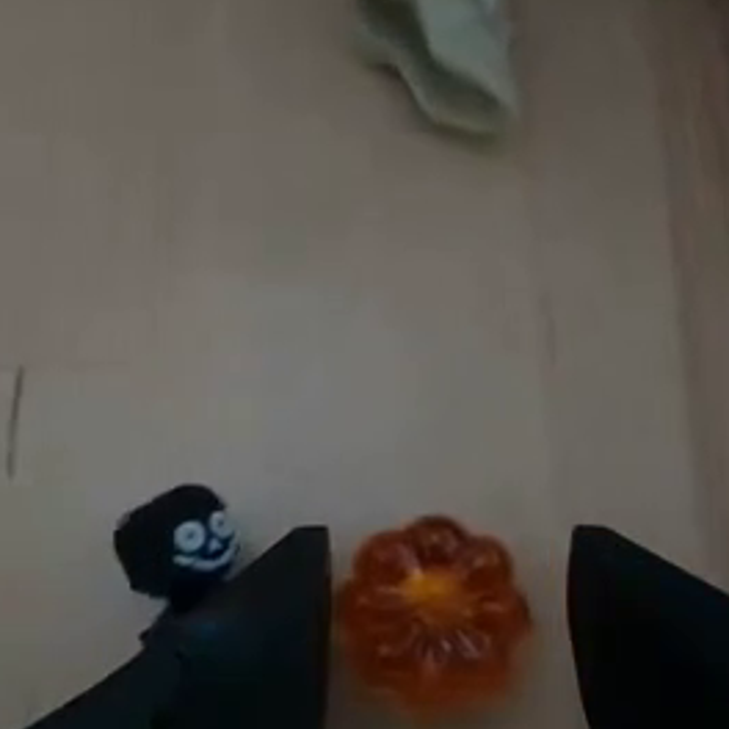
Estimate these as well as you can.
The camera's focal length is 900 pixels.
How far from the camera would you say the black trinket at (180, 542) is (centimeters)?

10.4

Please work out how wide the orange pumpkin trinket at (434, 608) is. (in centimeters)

2.2

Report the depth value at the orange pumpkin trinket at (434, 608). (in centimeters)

10.7

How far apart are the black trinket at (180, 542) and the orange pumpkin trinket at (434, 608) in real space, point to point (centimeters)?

3.1

